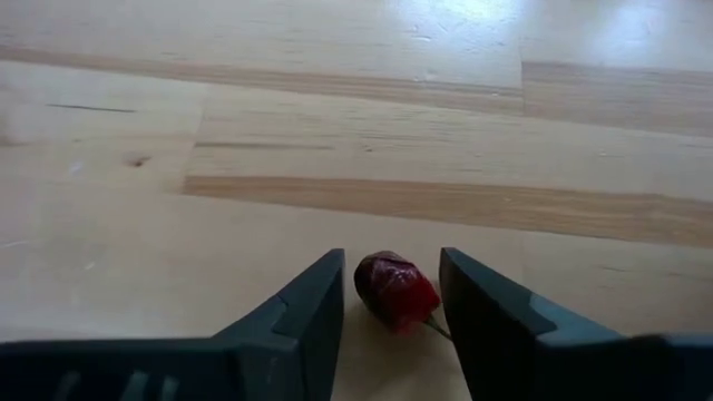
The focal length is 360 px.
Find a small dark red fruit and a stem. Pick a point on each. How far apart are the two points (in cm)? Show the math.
Small dark red fruit: pixel (394, 289), depth ≈ 9.6 cm
Stem: pixel (429, 322), depth ≈ 10.7 cm
Offset across the image ≈ 1.7 cm
Depth offset = 10.7 - 9.6 = 1.1 cm
Straight-line distance = √(offset across the image² + depth offset²) = √(1.7² + 1.1²) = 2.0 cm
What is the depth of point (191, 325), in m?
0.10
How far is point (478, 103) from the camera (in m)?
0.14
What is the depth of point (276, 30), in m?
0.14
